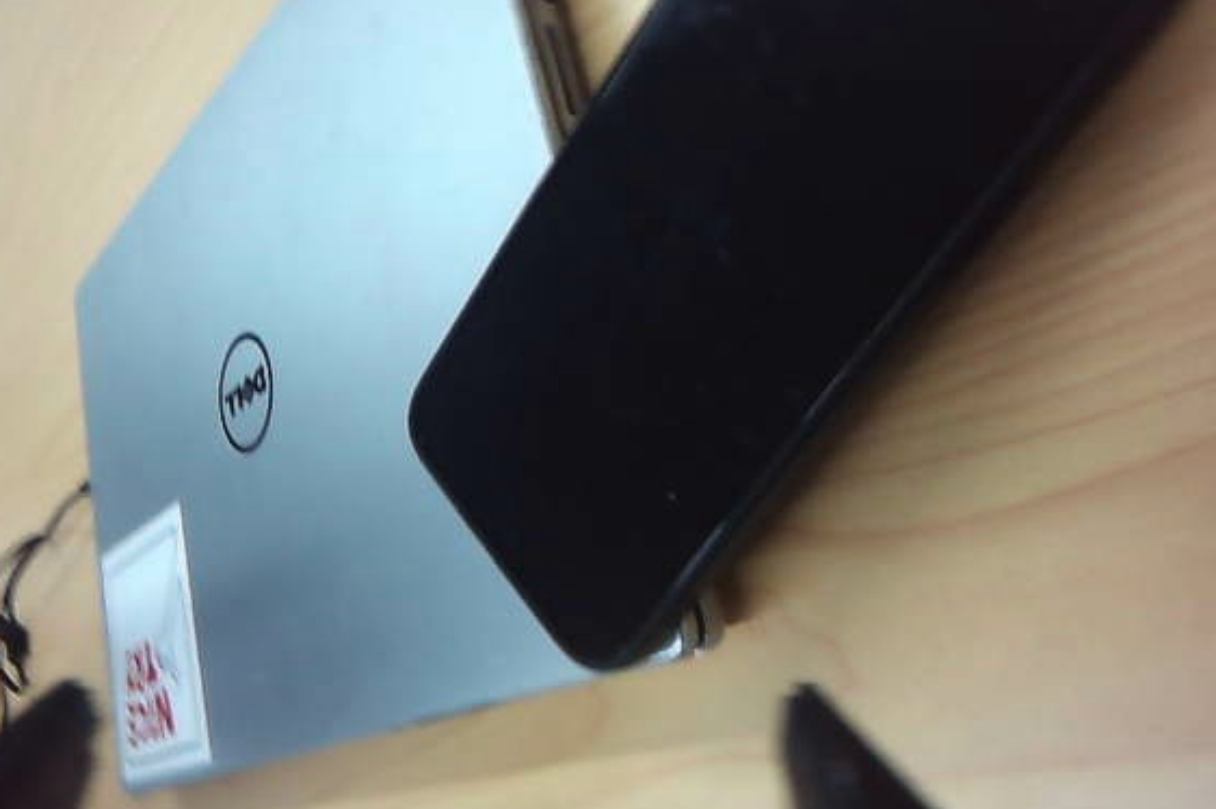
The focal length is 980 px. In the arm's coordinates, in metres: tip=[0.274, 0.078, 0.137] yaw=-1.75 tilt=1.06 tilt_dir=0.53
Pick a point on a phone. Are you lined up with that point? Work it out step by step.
Phone: pixel (896, 14)
Going straight down, the gripper lands at: (971, 644)
Offset right in the picture ~ 0.004 m
Offset up in the picture ~ 0.102 m
Picture right, in the arm's axes = (cos(yaw), sin(yaw)) = (cos(-1.75), sin(-1.75)) = (-0.178, -0.984)
Picture up, in the arm's axes = (-sin(yaw), cos(yaw)) = (0.984, -0.178)
Move = offset right * picture right + offset up * picture up = 0.004 * (-0.178, -0.984) + 0.102 * (0.984, -0.178) = (0.100, -0.022) m
Goal = tip + move = (0.274, 0.078) + (0.100, -0.022) = (0.374, 0.056) m
Length of the move = sqrt(0.100**2 + (-0.022)**2) = 0.102 m
Lined up (within 0.02 m)? 0.102 >= 0.02, so no
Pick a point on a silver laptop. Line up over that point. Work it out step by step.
Silver laptop: pixel (304, 600)
Going straight down, the gripper lands at: (971, 644)
Offset right in the picture ~ -0.194 m
Offset up in the picture ~ -0.009 m, ignoring height (the point only appears above the landing spot because of the viewpoint)
Picture right, in the arm's axes = (cos(yaw), sin(yaw)) = (cos(-1.75), sin(-1.75)) = (-0.178, -0.984)
Picture up, in the arm's axes = (-sin(yaw), cos(yaw)) = (0.984, -0.178)
Move = offset right * picture right + offset up * picture up = -0.194 * (-0.178, -0.984) + (-0.009) * (0.984, -0.178) = (0.026, 0.192) m
Goal = tip + move = (0.274, 0.078) + (0.026, 0.192) = (0.300, 0.270) m
Length of the move = sqrt(0.026**2 + 0.192**2) = 0.194 m
Lined up to begin with (within 0.02 m)? 0.194 >= 0.02, so no
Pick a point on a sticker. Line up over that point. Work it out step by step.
Sticker: pixel (156, 662)
Going straight down, the gripper lands at: (971, 644)
Offset right in the picture ~ -0.308 m
Offset up in the picture ~ -0.040 m
Picture right, in the arm's axes = (cos(yaw), sin(yaw)) = (cos(-1.75), sin(-1.75)) = (-0.178, -0.984)
Picture up, in the arm's axes = (-sin(yaw), cos(yaw)) = (0.984, -0.178)
Move = offset right * picture right + offset up * picture up = -0.308 * (-0.178, -0.984) + (-0.040) * (0.984, -0.178) = (0.015, 0.310) m
Goal = tip + move = (0.274, 0.078) + (0.015, 0.310) = (0.289, 0.388) m
Length of the move = sqrt(0.015**2 + 0.310**2) = 0.310 m
Lined up to begin with (within 0.02 m)? 0.310 >= 0.02, so no
